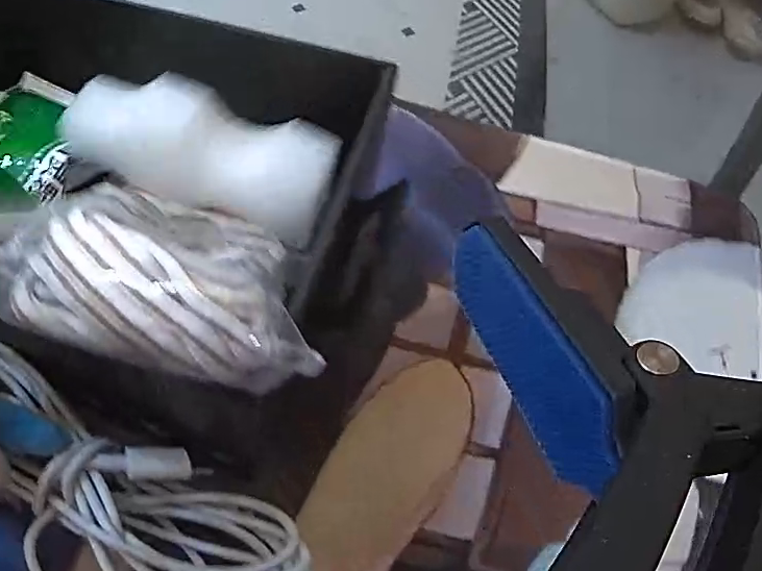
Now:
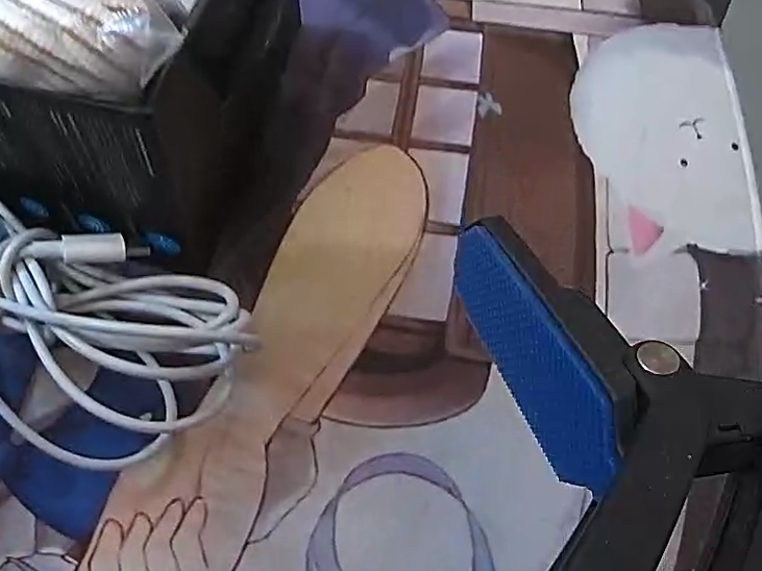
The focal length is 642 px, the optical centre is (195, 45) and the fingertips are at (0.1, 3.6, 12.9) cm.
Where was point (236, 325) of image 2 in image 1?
[298, 566]
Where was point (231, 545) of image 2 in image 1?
out of view
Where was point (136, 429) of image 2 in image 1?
out of view
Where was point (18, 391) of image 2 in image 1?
[59, 569]
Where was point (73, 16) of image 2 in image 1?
[198, 322]
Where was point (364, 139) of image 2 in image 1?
[419, 350]
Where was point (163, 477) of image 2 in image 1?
out of view
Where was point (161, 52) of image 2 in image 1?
[286, 364]
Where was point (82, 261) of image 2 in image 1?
[148, 478]
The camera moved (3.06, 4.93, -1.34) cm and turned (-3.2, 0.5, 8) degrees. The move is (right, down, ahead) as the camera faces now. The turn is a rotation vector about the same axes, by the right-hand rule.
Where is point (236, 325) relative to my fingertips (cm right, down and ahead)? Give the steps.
Same point in image 1: (298, 566)
Lens distortion: too large to triangulate
Depth by eye ~ 13.7 cm
Right of the camera ~ 0.9 cm
Down from the camera ~ 6.4 cm
Offset = (right, down, depth) - fingertips = (0.9, 6.4, 13.7) - (0.1, 3.6, 12.9) = (0.8, 2.8, 0.8) cm
Between the fingers? no
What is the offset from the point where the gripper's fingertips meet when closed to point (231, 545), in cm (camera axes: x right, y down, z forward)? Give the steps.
Same point in image 1: out of view, so can't triangulate
Depth by eye ~ 12.0 cm
Right of the camera ~ 0.9 cm
Down from the camera ~ 12.1 cm
Offset = (right, down, depth) - fingertips = (0.9, 12.1, 12.0) - (0.1, 3.6, 12.9) = (0.8, 8.5, -0.9) cm
Between the fingers? no
